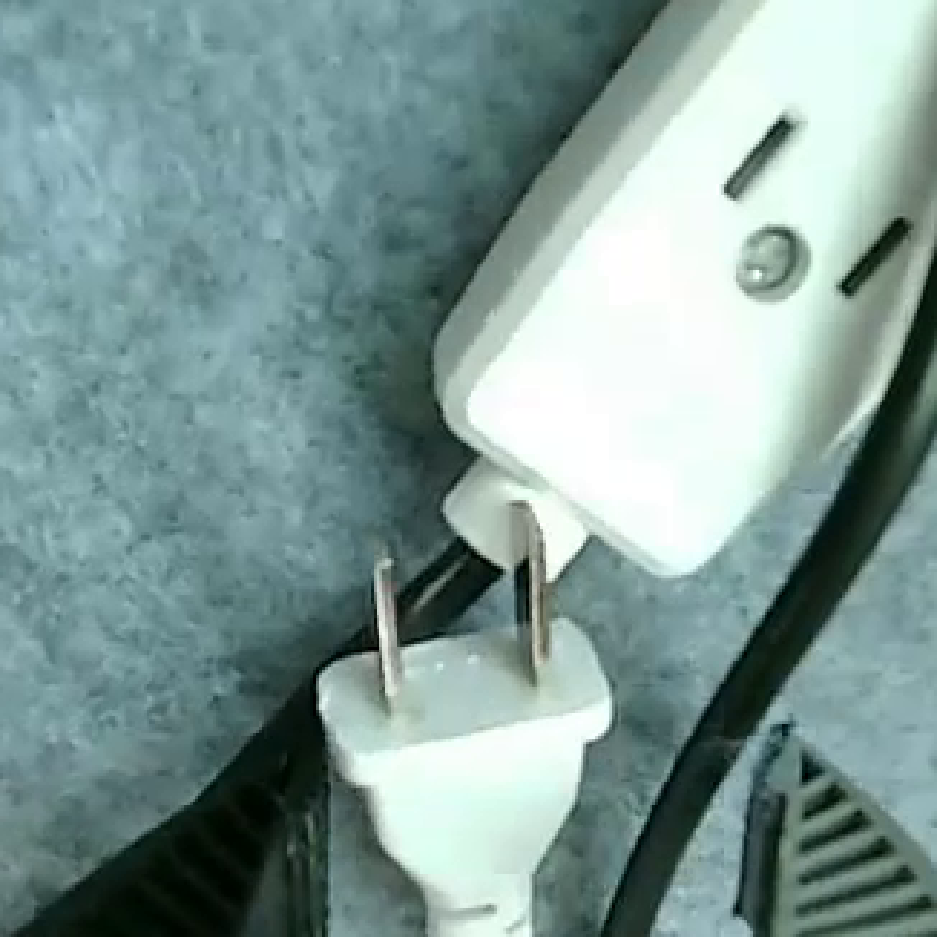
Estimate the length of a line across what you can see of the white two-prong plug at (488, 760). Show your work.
Actual size ≈ 2.2 cm
Opposite edges: (369, 813), (611, 706)
Apparent size = sqrt((611 - 369)^2 + (813 - 706)^2) = 265 px
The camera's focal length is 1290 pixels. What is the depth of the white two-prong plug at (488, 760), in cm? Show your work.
Depth = focal length * actual size / apparent size = 1290 * 2.2 / 265 = 10.7 cm
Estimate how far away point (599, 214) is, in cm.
9.2
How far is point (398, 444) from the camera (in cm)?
11.8
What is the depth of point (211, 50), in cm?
10.5
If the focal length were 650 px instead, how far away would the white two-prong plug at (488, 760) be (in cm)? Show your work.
Depth = focal length * actual size / apparent size = 650 * 2.2 / 265 = 5.4 cm
